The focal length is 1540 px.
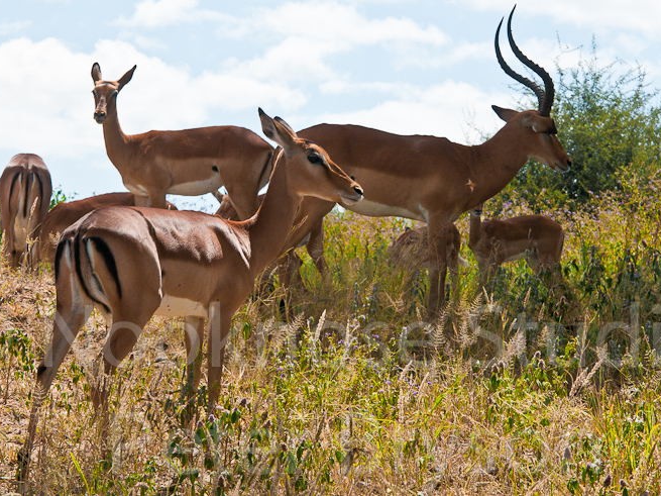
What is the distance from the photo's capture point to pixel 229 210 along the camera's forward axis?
58.8 feet

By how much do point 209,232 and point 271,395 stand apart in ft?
3.74

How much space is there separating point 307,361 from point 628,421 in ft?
9.15

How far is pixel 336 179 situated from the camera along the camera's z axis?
33.2 feet

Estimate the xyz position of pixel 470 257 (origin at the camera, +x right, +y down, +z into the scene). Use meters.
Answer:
(2.04, 0.13, 22.39)

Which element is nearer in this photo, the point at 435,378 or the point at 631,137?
the point at 435,378

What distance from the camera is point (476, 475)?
677 cm

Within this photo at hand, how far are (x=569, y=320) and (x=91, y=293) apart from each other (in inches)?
253

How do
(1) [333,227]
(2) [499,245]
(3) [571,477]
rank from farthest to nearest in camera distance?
(1) [333,227], (2) [499,245], (3) [571,477]

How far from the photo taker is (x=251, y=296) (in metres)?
12.4

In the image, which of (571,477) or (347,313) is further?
(347,313)

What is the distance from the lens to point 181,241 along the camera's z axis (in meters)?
8.10

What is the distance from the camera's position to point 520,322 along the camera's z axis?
11984mm

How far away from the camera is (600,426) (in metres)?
8.30

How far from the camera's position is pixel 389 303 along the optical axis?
13196 mm

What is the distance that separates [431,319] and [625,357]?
14.3 feet

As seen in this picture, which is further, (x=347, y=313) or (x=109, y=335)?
(x=347, y=313)

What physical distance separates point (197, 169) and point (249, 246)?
7.43 m

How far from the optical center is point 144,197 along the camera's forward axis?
1765cm

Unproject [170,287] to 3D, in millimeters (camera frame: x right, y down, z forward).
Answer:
(-826, 203, 7937)

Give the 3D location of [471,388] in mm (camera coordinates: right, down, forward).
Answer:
(829, 823, 9018)

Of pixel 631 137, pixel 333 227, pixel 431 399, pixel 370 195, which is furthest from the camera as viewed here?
pixel 631 137

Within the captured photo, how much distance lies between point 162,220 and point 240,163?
8209 mm
